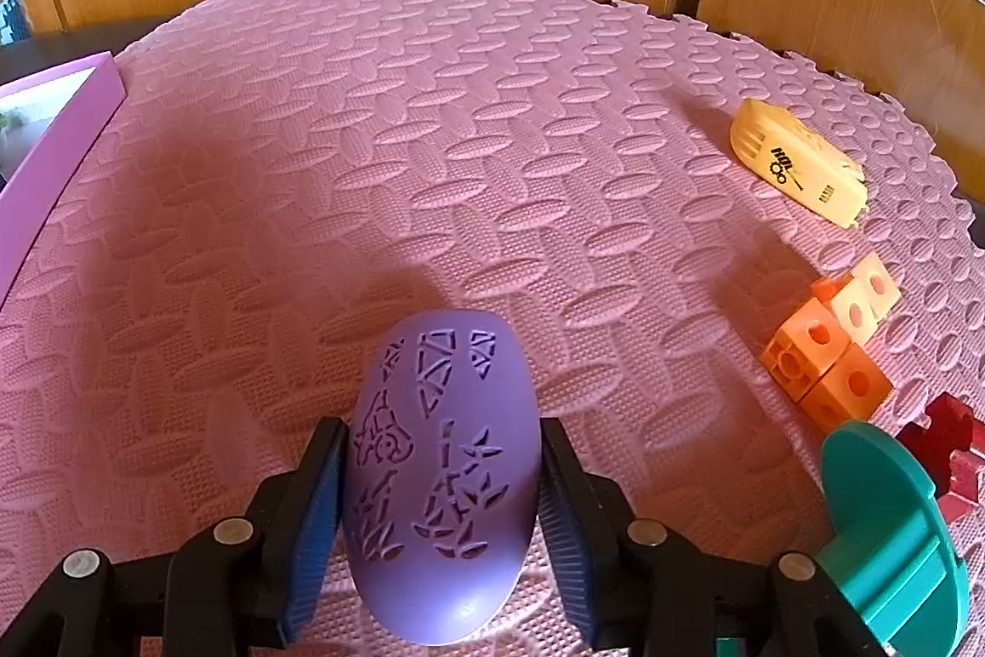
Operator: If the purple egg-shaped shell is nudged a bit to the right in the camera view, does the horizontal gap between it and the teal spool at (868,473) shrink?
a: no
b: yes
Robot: b: yes
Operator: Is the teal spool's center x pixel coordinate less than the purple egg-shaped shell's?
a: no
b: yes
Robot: a: no
